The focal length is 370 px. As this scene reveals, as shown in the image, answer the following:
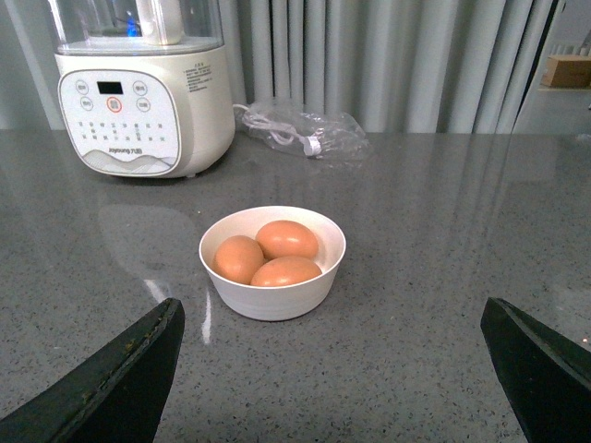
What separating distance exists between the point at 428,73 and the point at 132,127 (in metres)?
0.517

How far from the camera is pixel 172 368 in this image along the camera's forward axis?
9.7cm

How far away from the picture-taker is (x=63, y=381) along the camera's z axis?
6.9 cm

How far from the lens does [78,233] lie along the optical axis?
404 mm

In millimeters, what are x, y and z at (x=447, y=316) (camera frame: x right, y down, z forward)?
(120, 72, 291)

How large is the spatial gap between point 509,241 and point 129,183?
48.2cm

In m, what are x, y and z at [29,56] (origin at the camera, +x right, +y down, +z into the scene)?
(-0.493, -0.313, 0.673)

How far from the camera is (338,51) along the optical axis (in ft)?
2.114

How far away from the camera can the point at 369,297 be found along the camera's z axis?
0.310m

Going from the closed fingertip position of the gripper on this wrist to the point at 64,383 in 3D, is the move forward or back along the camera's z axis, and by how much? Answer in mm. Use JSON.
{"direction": "back", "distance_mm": 33}

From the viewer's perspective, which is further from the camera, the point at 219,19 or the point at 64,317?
the point at 219,19

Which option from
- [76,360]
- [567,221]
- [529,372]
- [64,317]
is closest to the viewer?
[529,372]

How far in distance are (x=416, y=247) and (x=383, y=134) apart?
0.389 meters

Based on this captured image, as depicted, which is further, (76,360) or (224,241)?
(224,241)

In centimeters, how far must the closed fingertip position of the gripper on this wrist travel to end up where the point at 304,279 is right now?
17.1

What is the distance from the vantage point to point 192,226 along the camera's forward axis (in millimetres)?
413

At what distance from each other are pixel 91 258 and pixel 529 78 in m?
0.747

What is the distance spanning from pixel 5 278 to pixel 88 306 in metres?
0.104

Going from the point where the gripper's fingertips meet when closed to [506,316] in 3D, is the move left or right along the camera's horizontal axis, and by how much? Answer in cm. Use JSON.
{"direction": "right", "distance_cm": 4.4}

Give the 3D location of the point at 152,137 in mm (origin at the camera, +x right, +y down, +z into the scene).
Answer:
(-177, -110, 454)

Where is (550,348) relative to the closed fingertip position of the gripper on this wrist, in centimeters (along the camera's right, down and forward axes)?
(4.6, 0.3, -2.4)

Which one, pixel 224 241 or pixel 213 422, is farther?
pixel 224 241

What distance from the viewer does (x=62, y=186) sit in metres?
0.509

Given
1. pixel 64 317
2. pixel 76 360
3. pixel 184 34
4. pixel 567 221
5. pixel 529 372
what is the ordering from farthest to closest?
pixel 184 34 → pixel 567 221 → pixel 64 317 → pixel 76 360 → pixel 529 372

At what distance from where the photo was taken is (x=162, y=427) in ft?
0.707

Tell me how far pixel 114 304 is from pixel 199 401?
127 millimetres

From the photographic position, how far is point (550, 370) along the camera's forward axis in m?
0.076
